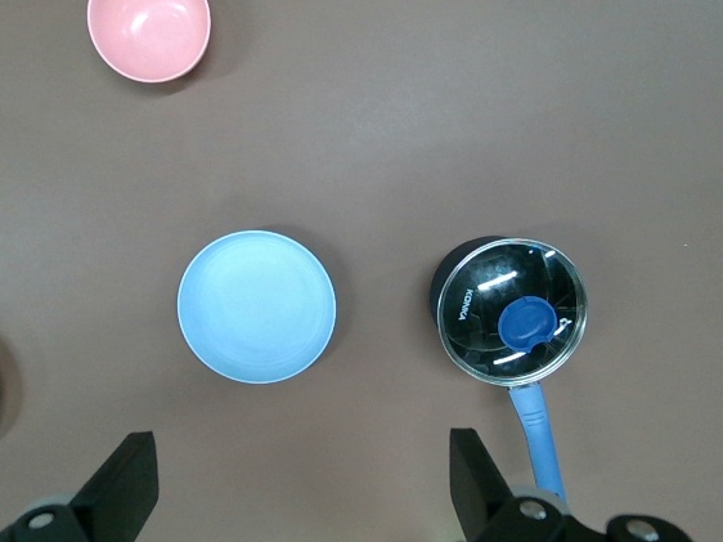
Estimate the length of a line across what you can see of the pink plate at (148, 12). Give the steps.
Actual size ~ 13.3 cm
Opposite edges: (88, 18), (209, 18)
Size in the image = 209 - 88 = 121 px
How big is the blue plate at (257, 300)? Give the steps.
Actual size ~ 19.6 cm
Opposite edges: (178, 307), (335, 307)
Size in the image = 335 - 178 = 157 px
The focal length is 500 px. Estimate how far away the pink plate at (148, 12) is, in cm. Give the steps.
Distance from the camera = focal length * actual size / size in the image = 500 * 13.3 / 121 = 55.0 cm
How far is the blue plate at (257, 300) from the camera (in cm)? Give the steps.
Distance from the camera = focal length * actual size / size in the image = 500 * 19.6 / 157 = 62.4 cm
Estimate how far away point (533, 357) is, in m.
0.58
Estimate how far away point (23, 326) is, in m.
0.65
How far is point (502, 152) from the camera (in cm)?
61.8
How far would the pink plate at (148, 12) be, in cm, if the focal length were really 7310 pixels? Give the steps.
Distance from the camera = focal length * actual size / size in the image = 7310 * 13.3 / 121 = 803.5 cm
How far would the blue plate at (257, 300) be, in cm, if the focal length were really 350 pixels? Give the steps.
Distance from the camera = focal length * actual size / size in the image = 350 * 19.6 / 157 = 43.7 cm
